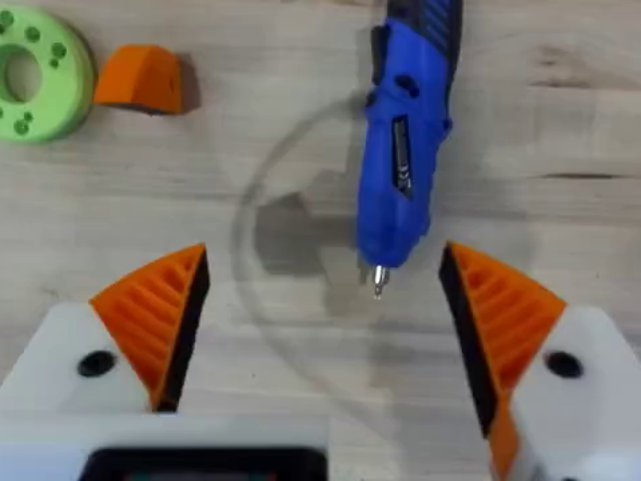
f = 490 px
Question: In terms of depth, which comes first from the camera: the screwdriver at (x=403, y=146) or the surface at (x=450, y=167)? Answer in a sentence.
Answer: Of the screwdriver at (x=403, y=146) and the surface at (x=450, y=167), the camera is closer to the screwdriver at (x=403, y=146).

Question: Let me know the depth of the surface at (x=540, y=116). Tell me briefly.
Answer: The depth of the surface at (x=540, y=116) is 32.8 centimetres.

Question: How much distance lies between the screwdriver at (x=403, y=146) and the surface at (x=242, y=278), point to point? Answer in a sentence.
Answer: Taking depth into account, the screwdriver at (x=403, y=146) and the surface at (x=242, y=278) are 15.0 centimetres apart.

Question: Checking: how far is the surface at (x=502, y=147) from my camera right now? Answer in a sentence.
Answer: From the viewpoint of this photo, the surface at (x=502, y=147) is 33.2 centimetres away.

